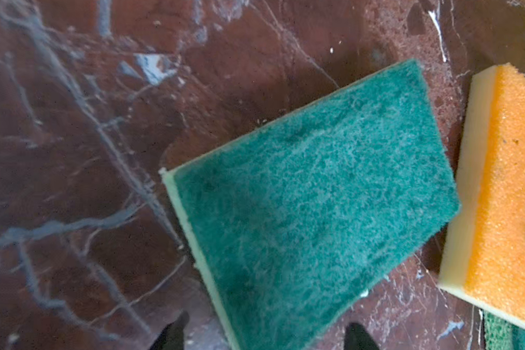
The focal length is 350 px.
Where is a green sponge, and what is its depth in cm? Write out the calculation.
Pixel: (312, 203)
Edges: (283, 117), (365, 291)
Span in the image = sqrt((365 - 283)^2 + (291 - 117)^2) = 192 px
Physical span ≈ 7.1 cm
Distance from the camera = focal length * physical span / span in the image = 350 * 7.1 / 192 = 12.9 cm
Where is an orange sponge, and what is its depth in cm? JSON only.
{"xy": [512, 257], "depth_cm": 16.4}
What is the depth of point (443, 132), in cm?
19.2
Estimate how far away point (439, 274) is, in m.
0.184
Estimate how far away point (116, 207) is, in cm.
11.1
